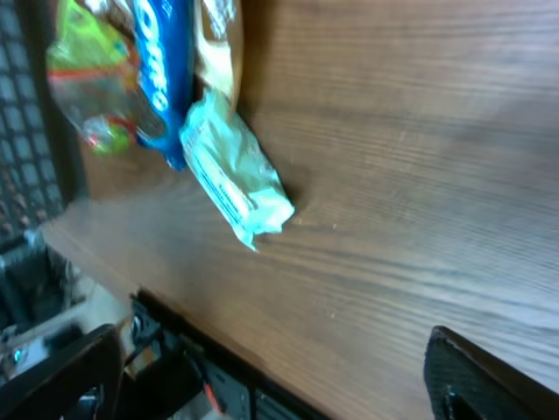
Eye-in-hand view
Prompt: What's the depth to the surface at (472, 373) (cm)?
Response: ~7.3 centimeters

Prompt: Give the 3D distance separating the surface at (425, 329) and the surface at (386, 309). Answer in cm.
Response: ~3.0 centimeters

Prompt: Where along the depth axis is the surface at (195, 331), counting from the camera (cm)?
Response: ~48.8 centimeters

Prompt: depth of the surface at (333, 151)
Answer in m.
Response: ~0.269 meters

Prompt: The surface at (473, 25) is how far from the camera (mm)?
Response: ~192 millimeters

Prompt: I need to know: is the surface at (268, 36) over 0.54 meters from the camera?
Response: no

